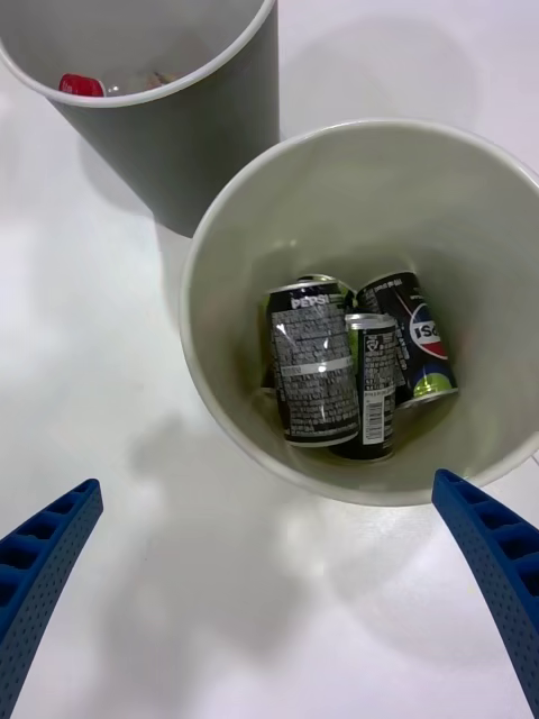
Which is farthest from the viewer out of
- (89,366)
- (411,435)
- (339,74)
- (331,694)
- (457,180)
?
(339,74)

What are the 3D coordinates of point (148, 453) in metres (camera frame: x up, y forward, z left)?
(-0.092, 0.450, 0.118)

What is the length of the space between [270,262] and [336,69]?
1.132ft

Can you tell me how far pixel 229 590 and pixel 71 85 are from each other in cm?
46.0

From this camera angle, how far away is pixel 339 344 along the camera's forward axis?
30.0 cm

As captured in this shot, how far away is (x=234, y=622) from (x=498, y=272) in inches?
14.62

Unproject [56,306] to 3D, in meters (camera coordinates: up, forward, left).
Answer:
(0.064, 0.498, 0.236)

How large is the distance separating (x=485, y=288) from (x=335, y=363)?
115 millimetres

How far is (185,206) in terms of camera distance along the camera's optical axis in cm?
42.4

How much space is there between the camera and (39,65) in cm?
32.6

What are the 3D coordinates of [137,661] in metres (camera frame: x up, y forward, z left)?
(-0.279, 0.408, 0.119)

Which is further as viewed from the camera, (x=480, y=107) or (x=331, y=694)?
(x=480, y=107)

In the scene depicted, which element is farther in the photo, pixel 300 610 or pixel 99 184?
pixel 99 184

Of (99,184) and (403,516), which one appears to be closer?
(403,516)

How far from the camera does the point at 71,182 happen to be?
531 mm

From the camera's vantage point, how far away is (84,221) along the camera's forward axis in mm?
518

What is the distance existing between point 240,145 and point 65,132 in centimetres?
32.2

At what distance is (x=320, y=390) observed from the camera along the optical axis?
295 millimetres

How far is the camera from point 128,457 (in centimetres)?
45.1

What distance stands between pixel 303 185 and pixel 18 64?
211 mm

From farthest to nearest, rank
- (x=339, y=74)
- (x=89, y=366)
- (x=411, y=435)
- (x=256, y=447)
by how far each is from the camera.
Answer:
(x=339, y=74) > (x=89, y=366) > (x=411, y=435) > (x=256, y=447)

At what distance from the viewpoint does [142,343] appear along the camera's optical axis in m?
0.477

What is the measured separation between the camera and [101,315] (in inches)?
19.27
